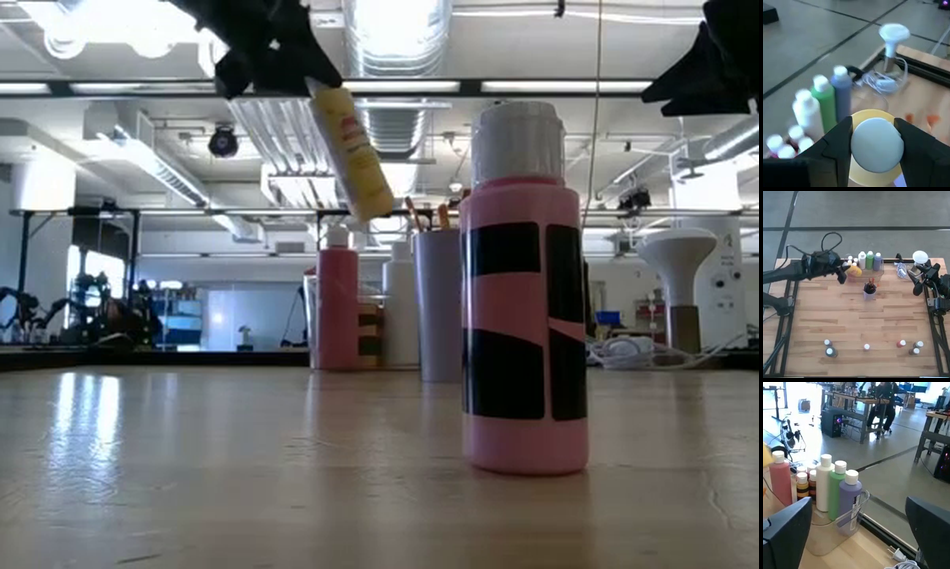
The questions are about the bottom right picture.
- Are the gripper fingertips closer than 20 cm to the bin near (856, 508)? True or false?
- false
